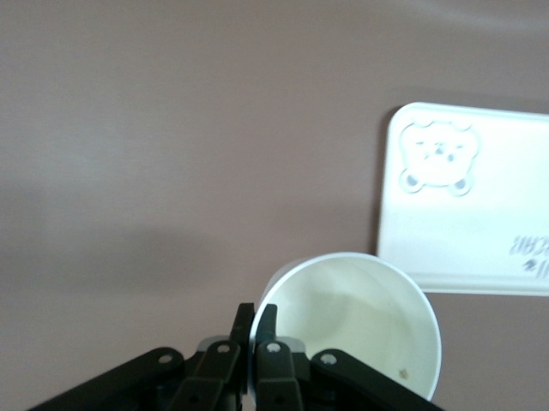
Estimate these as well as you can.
- The point at (138, 188) is how far from the tray at (468, 206)?
- Approximately 39.1 cm.
- Of the point at (473, 357) and the point at (138, 188), which one is farther from the camera?
- The point at (473, 357) is farther.
- Tell me which of the tray at (468, 206) and the point at (412, 375) sits nearer to the lens.
- The point at (412, 375) is in front.
- Say how far the point at (412, 375) is from the point at (241, 317).
- Looks like 8.2 cm.
- Straight-line distance, the point at (473, 357) to the point at (442, 158)?
- My estimate is 26.0 cm.
- nearer the camera? the point at (91, 235) or the point at (241, 317)
- The point at (241, 317) is nearer the lens.
- The point at (153, 339) closer than 50 cm to the lens? Return a boolean.
- true
